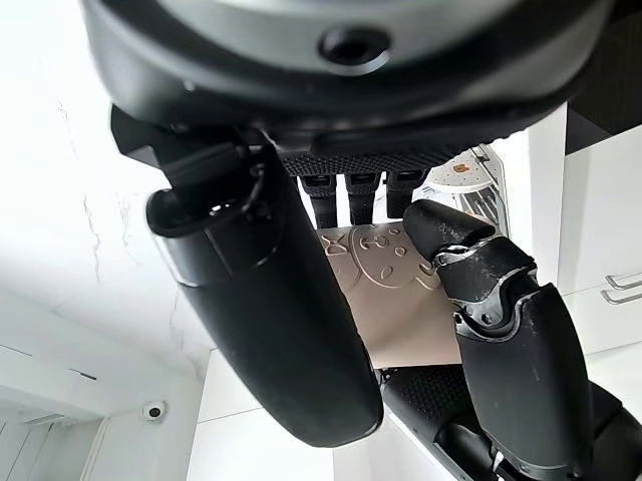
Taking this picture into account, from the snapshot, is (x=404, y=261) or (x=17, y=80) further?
(x=17, y=80)

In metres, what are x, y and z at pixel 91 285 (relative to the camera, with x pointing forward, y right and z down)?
(1.179, -0.886, 0.136)

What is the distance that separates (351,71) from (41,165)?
1129mm

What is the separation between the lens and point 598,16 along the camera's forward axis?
4.1cm

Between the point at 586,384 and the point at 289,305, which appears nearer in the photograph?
the point at 289,305

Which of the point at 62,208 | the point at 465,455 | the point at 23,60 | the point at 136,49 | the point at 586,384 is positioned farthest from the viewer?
the point at 62,208

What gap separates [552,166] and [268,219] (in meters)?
0.418

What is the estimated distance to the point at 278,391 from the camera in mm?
76

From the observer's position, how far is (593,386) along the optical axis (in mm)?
117

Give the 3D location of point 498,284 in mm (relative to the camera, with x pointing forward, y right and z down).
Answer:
(96, 56, 11)

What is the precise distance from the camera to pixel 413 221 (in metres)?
0.115

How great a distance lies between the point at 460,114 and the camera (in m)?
0.050

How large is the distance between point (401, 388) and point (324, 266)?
119 millimetres

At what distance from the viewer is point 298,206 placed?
0.066 metres

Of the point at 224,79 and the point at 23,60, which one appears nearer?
the point at 224,79

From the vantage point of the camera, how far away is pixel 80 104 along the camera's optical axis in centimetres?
74.6

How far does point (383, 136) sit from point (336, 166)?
26mm

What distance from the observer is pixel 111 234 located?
3.334ft

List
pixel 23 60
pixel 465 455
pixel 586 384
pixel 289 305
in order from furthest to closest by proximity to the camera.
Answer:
pixel 23 60, pixel 465 455, pixel 586 384, pixel 289 305

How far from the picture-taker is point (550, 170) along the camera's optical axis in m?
0.357

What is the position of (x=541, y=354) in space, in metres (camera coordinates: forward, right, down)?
(0.094, 0.069, 0.033)

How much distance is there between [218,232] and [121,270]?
51.26 inches

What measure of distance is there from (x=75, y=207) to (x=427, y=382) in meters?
1.141
